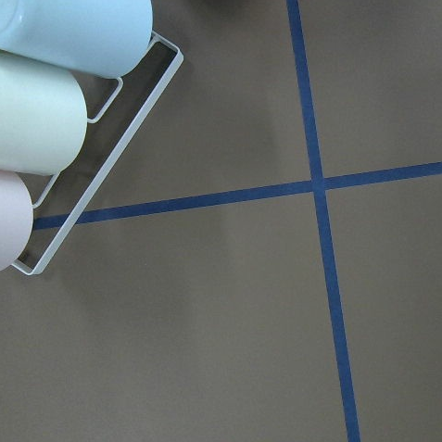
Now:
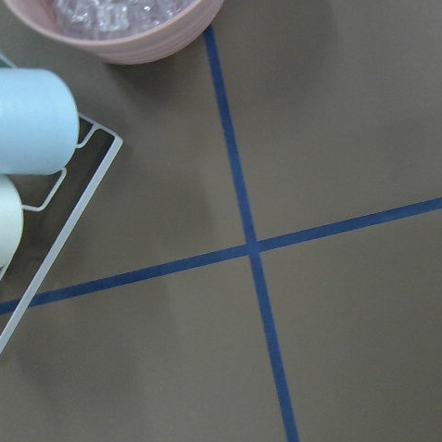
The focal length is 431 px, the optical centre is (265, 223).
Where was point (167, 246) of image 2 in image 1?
[226, 174]
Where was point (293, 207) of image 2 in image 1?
[365, 145]
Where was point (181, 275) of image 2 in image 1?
[239, 206]
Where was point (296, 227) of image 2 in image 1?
[367, 167]
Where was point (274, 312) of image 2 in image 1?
[335, 254]
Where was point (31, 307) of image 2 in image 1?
[78, 224]
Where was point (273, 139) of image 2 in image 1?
[351, 69]
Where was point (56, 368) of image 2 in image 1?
[102, 289]
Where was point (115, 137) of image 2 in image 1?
[176, 52]
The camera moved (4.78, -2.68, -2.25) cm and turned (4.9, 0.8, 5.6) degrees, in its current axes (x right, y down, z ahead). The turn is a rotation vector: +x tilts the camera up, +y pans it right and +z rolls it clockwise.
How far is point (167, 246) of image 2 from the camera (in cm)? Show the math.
In image 1: (226, 174)
Lens distortion: small
With the camera's turn undone = (226, 174) rotated by (-4.9, -0.8, -5.6) degrees = (217, 215)
Disparity in x = 217 - 167 = 50 px
Pixels from centre = 217 - 265 = -48 px
Depth = (focal length * move right - pixels from centre * move ahead) / disparity = (431 * 4.78 - (-48) * (-2.25)) / 50 = (2060.18 - 108) / 50 = 1952.18 / 50 = 39.0 cm
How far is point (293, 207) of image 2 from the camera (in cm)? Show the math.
In image 1: (365, 145)
Lens distortion: small
With the camera's turn undone = (365, 145) rotated by (-4.9, -0.8, -5.6) degrees = (351, 174)
Disparity in x = 351 - 293 = 58 px
Pixels from centre = 351 - 265 = 86 px
Depth = (focal length * move right - pixels from centre * move ahead) / disparity = (431 * 4.78 - 86 * (-2.25)) / 58 = (2060.18 - (-193.5)) / 58 = 2253.68 / 58 = 38.9 cm
